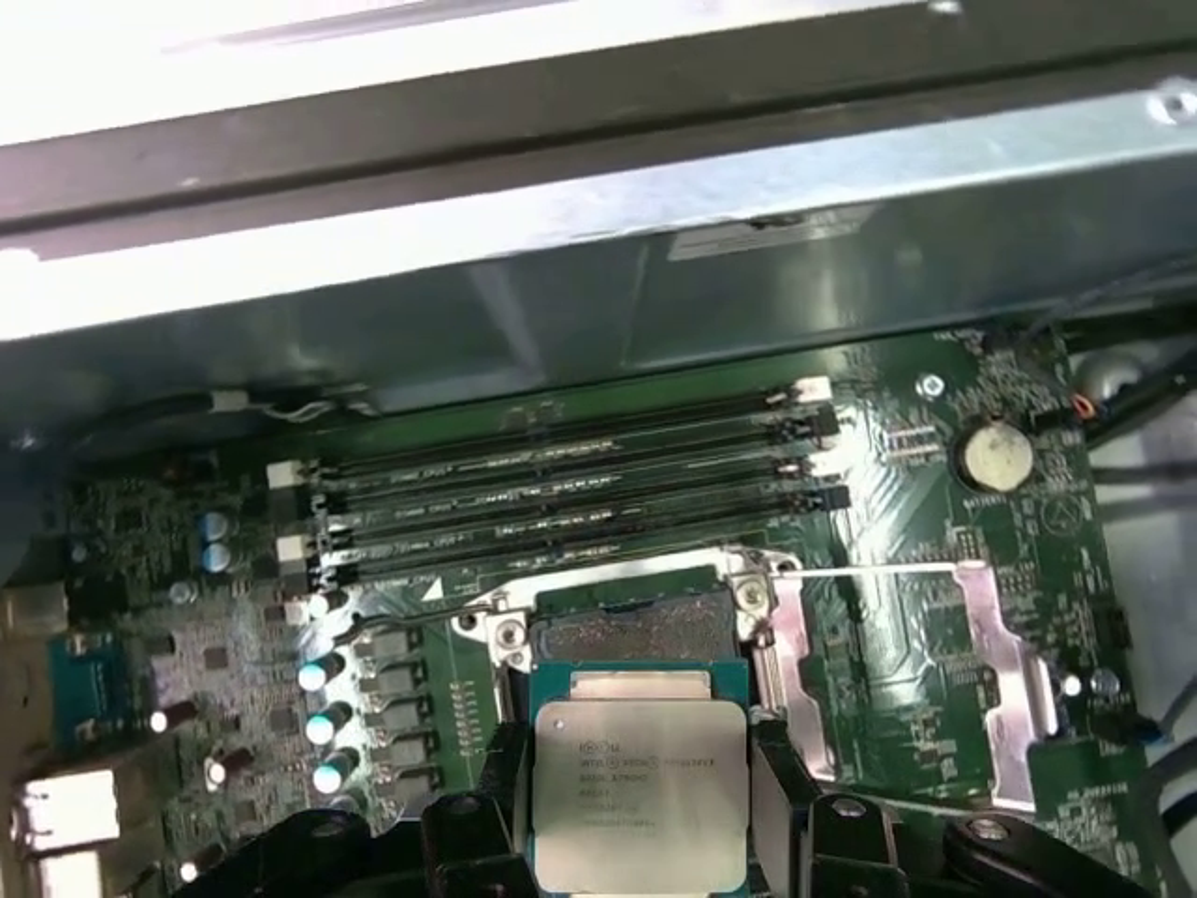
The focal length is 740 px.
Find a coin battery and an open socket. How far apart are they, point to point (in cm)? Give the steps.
Coin battery: at (992, 455), depth ≈ 21.4 cm
Open socket: at (627, 627), depth ≈ 21.4 cm
Gap across the image ≈ 11.7 cm
Depth gap = 21.4 - 21.4 = 0.0 cm
Total distance = √(gap across the image² + depth gap²) = √(11.7² + 0.0²) = 11.7 cm
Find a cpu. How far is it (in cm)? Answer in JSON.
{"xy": [636, 796], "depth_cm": 14.8}
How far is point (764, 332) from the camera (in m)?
0.195
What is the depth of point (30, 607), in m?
0.192
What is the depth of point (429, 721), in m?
0.215
